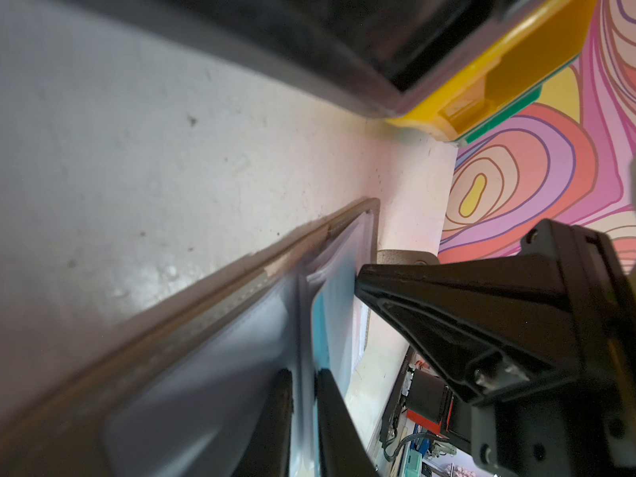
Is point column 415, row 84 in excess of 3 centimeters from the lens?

yes

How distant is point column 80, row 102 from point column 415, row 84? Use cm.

They're about 6 centimeters apart.

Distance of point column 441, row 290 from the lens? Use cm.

Looks like 12 centimeters.

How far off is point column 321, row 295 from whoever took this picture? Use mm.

Depth: 94 millimeters.

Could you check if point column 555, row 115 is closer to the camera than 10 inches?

no

